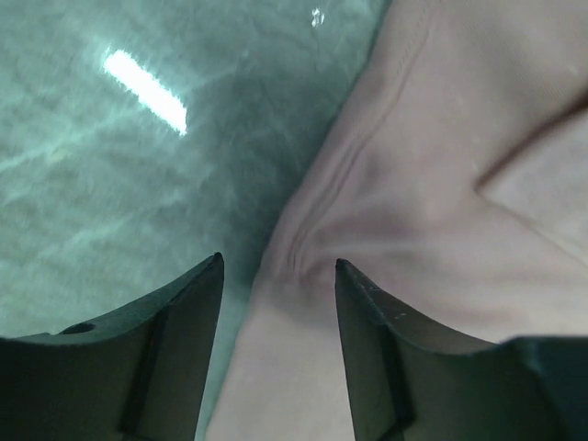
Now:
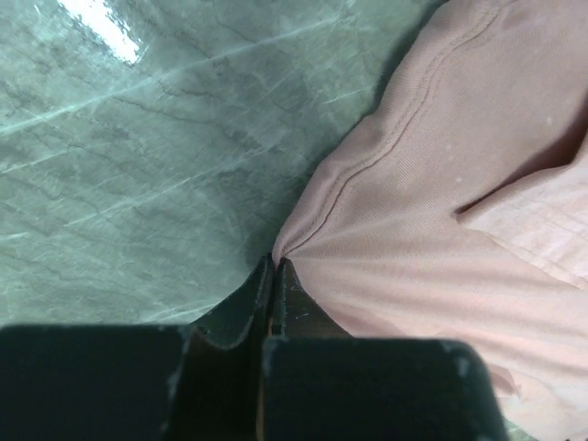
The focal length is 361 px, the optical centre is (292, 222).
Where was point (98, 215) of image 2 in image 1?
[61, 247]
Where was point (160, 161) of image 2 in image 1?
[106, 198]
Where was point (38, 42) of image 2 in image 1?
[3, 107]
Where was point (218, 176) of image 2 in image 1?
[157, 211]
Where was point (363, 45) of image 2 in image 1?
[262, 90]
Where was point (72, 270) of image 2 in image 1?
[44, 299]
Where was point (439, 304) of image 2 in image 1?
hidden
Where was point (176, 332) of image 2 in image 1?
on the gripper
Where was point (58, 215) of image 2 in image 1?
[29, 247]
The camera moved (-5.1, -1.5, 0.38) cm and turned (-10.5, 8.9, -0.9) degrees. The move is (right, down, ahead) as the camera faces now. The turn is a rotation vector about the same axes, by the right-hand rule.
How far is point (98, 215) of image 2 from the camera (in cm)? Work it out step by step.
Match in image 1: (61, 247)
Lens distortion: small
Without the rotation = (61, 247) rotated by (10.5, -8.9, 0.9) degrees = (-29, 175)
Disparity in x = -29 − 98 = -127 px
Pixels from centre = -29 − 292 = -321 px
Depth = (focal length × move right − pixels from centre × move ahead) ÷ disparity = (361 × (-5.1) − (-321) × 0.38) ÷ (-127) = (-1841.1 − (-121.98)) ÷ (-127) = -1719.12 ÷ (-127) = 13.5 cm
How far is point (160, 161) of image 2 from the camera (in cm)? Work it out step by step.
Match in image 1: (106, 198)
Lens distortion: small
Without the rotation = (106, 198) rotated by (10.5, -8.9, 0.9) degrees = (21, 120)
Disparity in x = 21 − 160 = -139 px
Pixels from centre = 21 − 292 = -271 px
Depth = (focal length × move right − pixels from centre × move ahead) ÷ disparity = (361 × (-5.1) − (-271) × 0.38) ÷ (-139) = (-1841.1 − (-102.98)) ÷ (-139) = -1738.12 ÷ (-139) = 12.5 cm
